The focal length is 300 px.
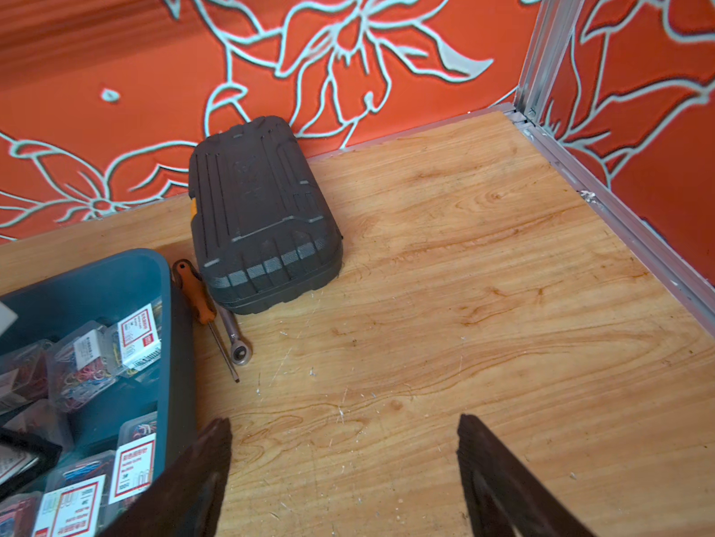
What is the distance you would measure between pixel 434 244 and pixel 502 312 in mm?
96

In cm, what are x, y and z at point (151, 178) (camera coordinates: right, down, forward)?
(-32.0, -13.0, 44.9)

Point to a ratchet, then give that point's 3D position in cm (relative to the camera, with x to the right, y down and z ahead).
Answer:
(236,340), at (-12.3, 6.7, 30.0)

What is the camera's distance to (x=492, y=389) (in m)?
0.255

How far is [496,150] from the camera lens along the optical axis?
41.1 cm

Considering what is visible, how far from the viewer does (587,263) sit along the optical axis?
30.6 centimetres

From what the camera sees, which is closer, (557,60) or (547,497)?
(547,497)

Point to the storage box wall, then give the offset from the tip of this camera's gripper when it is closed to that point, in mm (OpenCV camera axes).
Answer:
(178, 349), offset (-144, 13, 146)

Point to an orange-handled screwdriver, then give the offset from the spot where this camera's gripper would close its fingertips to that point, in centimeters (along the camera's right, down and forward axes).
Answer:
(197, 297), offset (-17.2, -2.0, 22.4)

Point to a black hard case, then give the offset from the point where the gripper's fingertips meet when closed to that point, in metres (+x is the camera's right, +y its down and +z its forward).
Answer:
[260,218], offset (-0.096, -0.097, 0.203)

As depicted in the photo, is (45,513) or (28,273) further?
(28,273)

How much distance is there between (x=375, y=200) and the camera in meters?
0.388

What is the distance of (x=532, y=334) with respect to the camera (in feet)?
0.902

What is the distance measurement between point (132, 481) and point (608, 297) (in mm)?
422

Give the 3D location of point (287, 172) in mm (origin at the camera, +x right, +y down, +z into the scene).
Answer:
(-80, -101, 335)

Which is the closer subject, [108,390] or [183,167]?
[108,390]

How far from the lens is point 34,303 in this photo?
0.959ft

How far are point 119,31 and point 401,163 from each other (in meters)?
0.360

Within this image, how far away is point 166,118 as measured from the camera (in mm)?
394

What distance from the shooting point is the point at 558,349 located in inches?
10.46
